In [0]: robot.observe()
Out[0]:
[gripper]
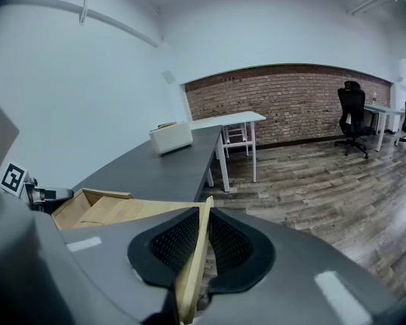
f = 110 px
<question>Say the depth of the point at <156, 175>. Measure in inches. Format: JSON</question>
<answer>{"estimate_in": 15.2}</answer>
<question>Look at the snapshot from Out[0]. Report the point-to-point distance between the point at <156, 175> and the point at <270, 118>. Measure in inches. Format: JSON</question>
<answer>{"estimate_in": 79.4}</answer>
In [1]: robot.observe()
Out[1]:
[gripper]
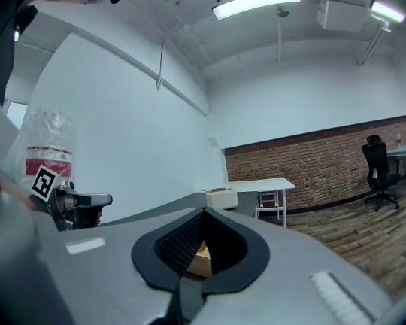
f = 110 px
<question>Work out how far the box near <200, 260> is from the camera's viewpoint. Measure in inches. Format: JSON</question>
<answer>{"estimate_in": 9.3}</answer>
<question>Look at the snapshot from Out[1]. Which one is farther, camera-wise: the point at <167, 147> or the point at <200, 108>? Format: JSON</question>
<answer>{"estimate": "point at <200, 108>"}</answer>
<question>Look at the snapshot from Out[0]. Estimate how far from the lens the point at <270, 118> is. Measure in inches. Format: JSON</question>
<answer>{"estimate_in": 66.4}</answer>
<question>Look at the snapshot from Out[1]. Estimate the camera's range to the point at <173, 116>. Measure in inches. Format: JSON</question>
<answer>{"estimate_in": 52.1}</answer>
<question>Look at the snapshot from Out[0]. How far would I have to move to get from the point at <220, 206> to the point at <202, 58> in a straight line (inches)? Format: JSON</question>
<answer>{"estimate_in": 81.9}</answer>
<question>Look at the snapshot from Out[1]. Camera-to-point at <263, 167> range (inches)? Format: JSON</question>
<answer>{"estimate_in": 77.5}</answer>
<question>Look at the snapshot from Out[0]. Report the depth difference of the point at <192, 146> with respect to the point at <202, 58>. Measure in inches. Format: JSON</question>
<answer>{"estimate_in": -30.3}</answer>
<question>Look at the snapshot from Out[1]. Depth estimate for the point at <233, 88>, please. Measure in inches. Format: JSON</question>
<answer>{"estimate_in": 82.5}</answer>
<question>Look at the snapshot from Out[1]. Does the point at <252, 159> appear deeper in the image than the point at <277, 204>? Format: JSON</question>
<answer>{"estimate": true}</answer>
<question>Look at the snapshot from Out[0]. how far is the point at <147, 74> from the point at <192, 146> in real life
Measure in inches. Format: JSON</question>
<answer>{"estimate_in": 52.3}</answer>
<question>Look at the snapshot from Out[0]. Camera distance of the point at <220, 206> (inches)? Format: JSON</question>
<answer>{"estimate_in": 43.8}</answer>
